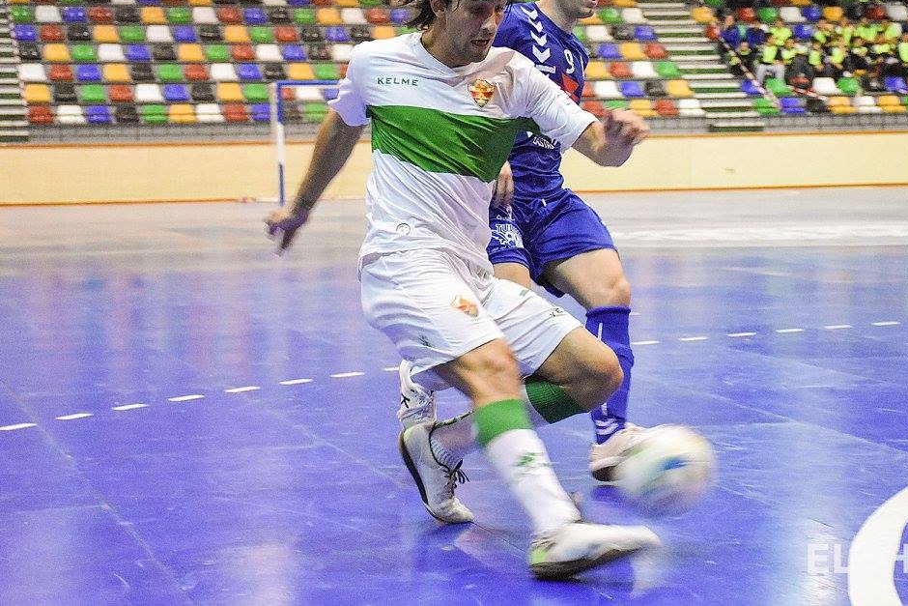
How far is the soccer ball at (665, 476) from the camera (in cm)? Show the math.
Endpoints: (615, 470), (716, 470)
True size ≈ 29.8 cm
Size in pixels = 716 - 615 = 101 px
Focal length ≈ 1360 px
Depth = focal length * true size / size in pixels = 1360 * 29.8 / 101 = 401.3 cm
